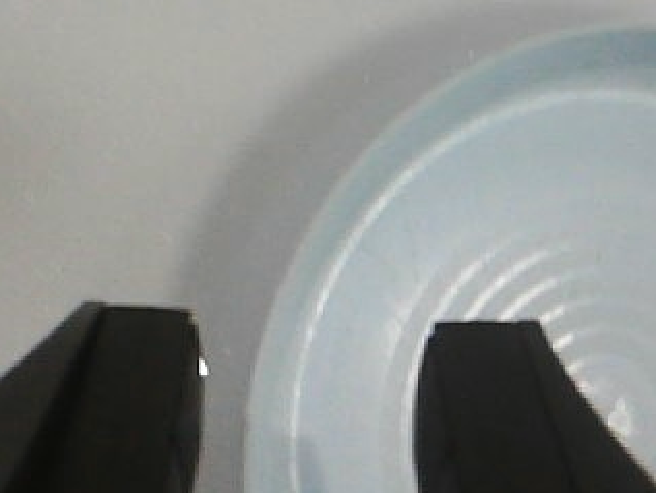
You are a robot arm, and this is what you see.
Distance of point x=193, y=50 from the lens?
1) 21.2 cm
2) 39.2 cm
1
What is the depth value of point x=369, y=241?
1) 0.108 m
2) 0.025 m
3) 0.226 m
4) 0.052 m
3
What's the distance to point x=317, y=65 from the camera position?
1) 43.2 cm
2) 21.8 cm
2
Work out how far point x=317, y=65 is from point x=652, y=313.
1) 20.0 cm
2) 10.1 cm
2
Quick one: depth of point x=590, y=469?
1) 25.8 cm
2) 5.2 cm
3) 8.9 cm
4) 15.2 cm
3
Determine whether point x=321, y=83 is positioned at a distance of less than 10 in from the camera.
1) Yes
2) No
1
